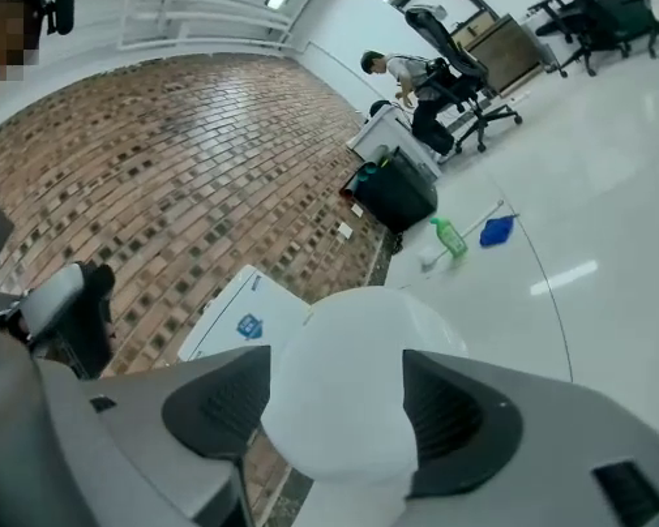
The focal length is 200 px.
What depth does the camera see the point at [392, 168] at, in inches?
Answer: 45.6 inches or so.
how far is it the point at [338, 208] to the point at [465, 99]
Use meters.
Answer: Just about 1.400 meters.
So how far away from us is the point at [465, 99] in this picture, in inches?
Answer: About 42.3 inches from the camera.
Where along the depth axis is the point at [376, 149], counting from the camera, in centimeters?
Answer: Roughly 155.7 centimeters.
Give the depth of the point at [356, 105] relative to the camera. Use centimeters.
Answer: About 229.7 centimeters from the camera.
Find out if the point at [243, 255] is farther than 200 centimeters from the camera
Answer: no
